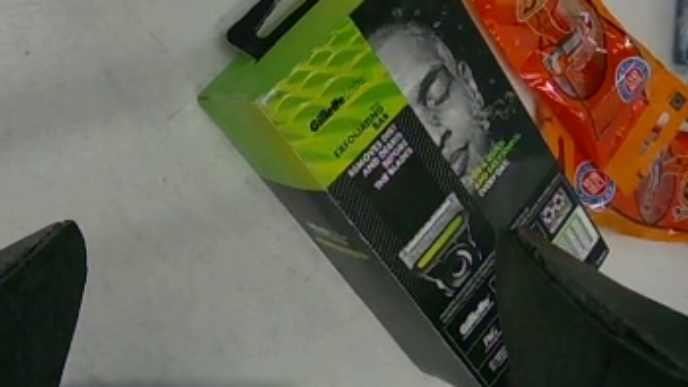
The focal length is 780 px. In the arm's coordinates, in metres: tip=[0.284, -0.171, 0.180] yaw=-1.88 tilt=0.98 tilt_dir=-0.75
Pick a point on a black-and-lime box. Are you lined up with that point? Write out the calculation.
Black-and-lime box: at (368, 101)
Where the gripper would land if lowered vertically: (76, 180)
Offset right in the picture ≈ 0.094 m
Offset up in the picture ≈ 0.030 m
Picture right, in the arm's axes = (cos(yaw), sin(yaw)) = (cos(-1.88), sin(-1.88)) = (-0.304, -0.953)
Picture up, in the arm's axes = (-sin(yaw), cos(yaw)) = (0.953, -0.304)
Move = offset right × picture right + offset up × picture up = 0.094 × (-0.304, -0.953) + 0.030 × (0.953, -0.304) = (0.000, -0.099) m
Target = tip + move = (0.284, -0.171) + (0.000, -0.099) = (0.284, -0.270) m
Distance to move = √(0.000² + (-0.099)²) = 0.099 m
Lined up (within 0.02 m)? 0.099 ≥ 0.02, so no
